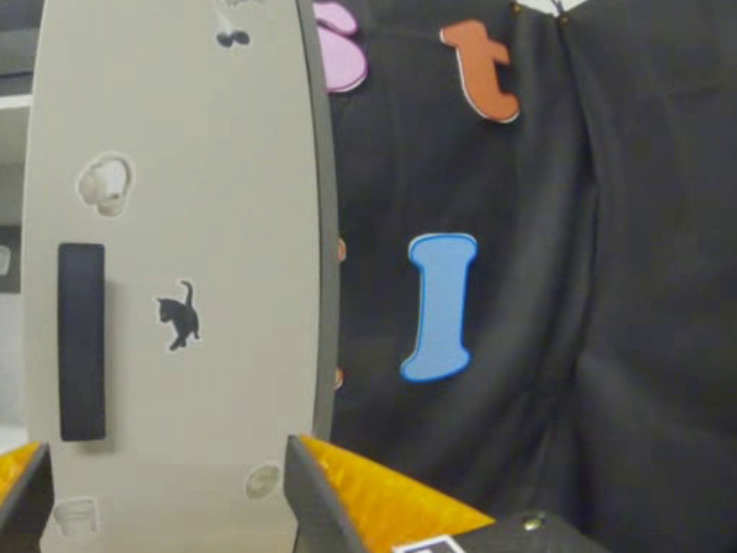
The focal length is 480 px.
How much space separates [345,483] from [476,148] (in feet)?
3.091

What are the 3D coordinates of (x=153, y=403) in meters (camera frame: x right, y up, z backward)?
(-0.159, -0.116, -0.325)

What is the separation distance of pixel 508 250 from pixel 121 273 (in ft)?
2.788

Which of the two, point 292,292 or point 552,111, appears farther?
point 552,111

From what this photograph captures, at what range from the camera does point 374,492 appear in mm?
121

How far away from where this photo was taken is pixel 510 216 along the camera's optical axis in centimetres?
99.6

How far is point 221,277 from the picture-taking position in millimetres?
363

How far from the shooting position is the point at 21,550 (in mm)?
80

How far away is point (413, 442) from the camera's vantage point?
3.063 ft

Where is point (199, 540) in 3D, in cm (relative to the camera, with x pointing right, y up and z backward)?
(-12.8, -28.6, -35.9)

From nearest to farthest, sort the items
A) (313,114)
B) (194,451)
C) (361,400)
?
(194,451) < (313,114) < (361,400)

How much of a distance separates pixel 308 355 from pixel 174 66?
0.312 metres

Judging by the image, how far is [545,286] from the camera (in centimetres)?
103.8

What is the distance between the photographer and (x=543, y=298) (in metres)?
1.038

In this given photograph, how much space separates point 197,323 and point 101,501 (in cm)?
19.1

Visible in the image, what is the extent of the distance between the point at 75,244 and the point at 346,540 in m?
0.282

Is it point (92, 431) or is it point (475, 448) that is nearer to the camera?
point (92, 431)

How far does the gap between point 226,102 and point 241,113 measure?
1.7 centimetres

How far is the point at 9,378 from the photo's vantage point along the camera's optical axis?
0.558m

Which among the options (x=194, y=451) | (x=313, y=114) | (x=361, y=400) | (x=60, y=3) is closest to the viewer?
(x=60, y=3)

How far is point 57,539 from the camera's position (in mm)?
268

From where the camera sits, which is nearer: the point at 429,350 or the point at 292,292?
the point at 292,292

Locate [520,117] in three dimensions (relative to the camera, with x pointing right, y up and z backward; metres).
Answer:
(0.389, 0.392, -1.016)
